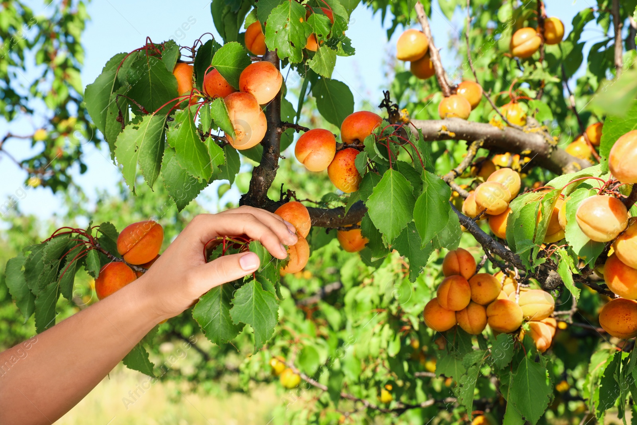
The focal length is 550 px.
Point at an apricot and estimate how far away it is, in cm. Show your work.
Location: (245, 120)
Endpoints: (240, 92), (250, 147)
Size in pixels = √((250 - 240)² + (147 - 92)²) = 56 px
True size ≈ 4.8 cm
Depth = focal length · true size / size in pixels = 550 · 4.8 / 56 = 47.1 cm
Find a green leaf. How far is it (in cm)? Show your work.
Location: (391, 204)
Endpoints: (387, 243), (395, 171)
Size in pixels = √((395 - 387)² + (243 - 171)²) = 72 px
True size ≈ 6.0 cm
Depth = focal length · true size / size in pixels = 550 · 6.0 / 72 = 45.8 cm
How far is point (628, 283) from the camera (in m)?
0.469
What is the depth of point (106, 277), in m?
0.591
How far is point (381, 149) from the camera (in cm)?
48.8
